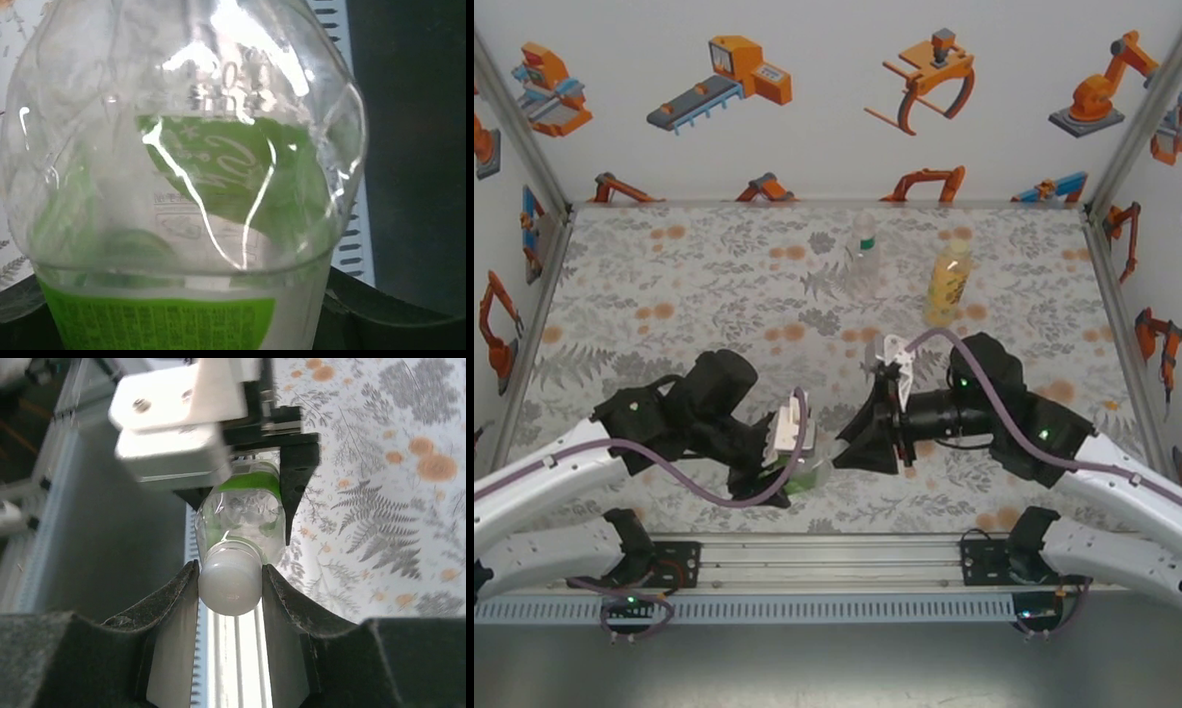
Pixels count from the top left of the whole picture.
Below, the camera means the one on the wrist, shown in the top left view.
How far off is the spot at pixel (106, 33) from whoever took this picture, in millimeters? 310 millimeters
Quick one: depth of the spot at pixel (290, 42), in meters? 0.338 meters
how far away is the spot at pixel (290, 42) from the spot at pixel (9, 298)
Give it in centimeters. 30.6 centimeters
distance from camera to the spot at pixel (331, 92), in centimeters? 33.9 centimeters
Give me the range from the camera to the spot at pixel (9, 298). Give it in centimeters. 7.8 centimeters
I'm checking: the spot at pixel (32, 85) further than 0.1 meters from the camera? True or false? true
